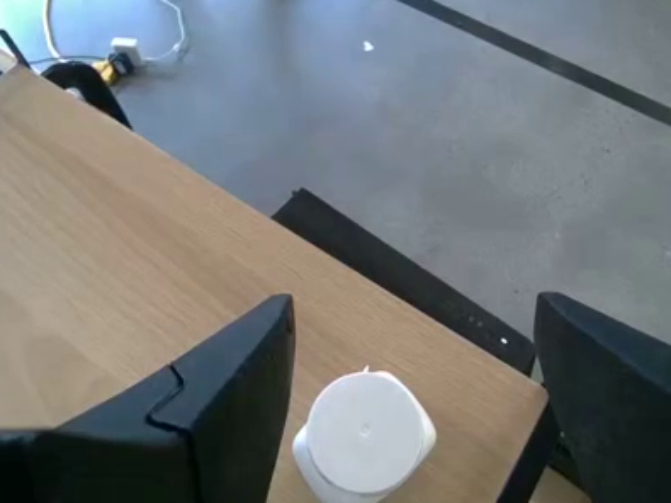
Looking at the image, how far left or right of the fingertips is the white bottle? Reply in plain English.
Looks like 1.3 centimeters left.
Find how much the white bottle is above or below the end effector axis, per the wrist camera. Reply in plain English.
7.5 centimeters down.
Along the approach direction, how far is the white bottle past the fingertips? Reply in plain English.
About 4.8 centimeters.
